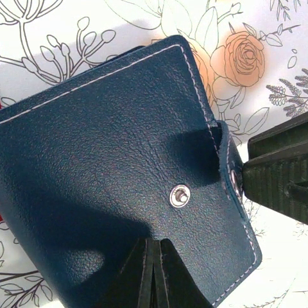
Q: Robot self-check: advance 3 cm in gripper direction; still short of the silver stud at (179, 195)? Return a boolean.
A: false
